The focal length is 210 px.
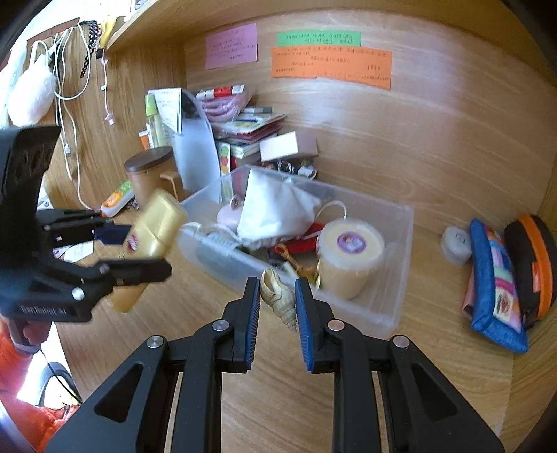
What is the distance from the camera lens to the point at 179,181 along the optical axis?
0.947 ft

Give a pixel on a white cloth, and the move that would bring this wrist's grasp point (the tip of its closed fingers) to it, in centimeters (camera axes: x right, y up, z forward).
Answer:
(274, 209), offset (-0.1, 6.1, 10.0)

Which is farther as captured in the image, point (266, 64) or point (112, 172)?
point (112, 172)

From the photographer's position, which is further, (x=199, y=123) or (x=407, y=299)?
(x=199, y=123)

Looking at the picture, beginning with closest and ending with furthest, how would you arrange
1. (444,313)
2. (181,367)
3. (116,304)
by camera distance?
(181,367) < (116,304) < (444,313)

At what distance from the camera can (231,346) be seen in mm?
70

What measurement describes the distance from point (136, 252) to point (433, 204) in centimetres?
39.4

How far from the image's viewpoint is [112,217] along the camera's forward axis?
1.184 ft

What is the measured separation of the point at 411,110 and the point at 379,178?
130 mm

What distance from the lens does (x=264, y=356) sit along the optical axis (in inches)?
7.03

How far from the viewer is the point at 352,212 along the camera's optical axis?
26.7 cm

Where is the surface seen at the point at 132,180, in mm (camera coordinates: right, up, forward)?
(-228, 83, 283)

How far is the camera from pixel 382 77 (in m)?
0.223

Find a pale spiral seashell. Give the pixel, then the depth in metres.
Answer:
(278,300), 0.113 metres

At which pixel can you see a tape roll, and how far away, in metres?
(351, 251), 0.190 metres

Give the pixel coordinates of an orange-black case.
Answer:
[532,265]

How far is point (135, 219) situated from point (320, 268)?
353 millimetres

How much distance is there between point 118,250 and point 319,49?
46.1 cm

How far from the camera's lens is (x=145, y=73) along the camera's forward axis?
317 mm

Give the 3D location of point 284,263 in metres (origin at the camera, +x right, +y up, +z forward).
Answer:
(0.011, -0.032, 0.223)

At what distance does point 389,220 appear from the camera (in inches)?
9.53

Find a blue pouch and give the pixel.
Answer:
[494,279]

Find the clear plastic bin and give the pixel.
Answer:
(383, 314)
